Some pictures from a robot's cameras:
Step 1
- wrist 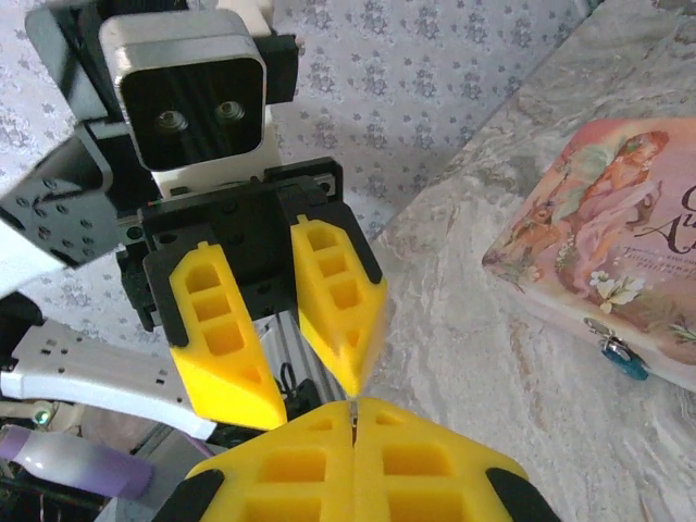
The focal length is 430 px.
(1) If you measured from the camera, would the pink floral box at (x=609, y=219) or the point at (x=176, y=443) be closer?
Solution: the pink floral box at (x=609, y=219)
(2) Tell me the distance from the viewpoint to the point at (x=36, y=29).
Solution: 185 millimeters
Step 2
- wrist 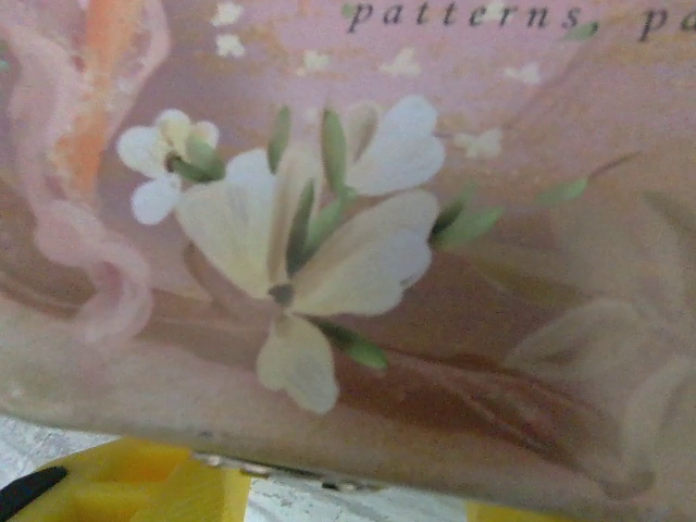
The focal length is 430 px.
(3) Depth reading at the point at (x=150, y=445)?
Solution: 72 millimeters
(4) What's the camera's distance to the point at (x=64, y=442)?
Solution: 130 millimeters
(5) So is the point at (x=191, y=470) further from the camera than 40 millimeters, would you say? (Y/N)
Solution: Y
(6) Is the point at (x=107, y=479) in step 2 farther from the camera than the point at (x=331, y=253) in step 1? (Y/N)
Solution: N
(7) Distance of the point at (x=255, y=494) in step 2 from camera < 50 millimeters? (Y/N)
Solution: N
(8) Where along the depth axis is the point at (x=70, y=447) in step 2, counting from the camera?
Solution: 130 millimeters
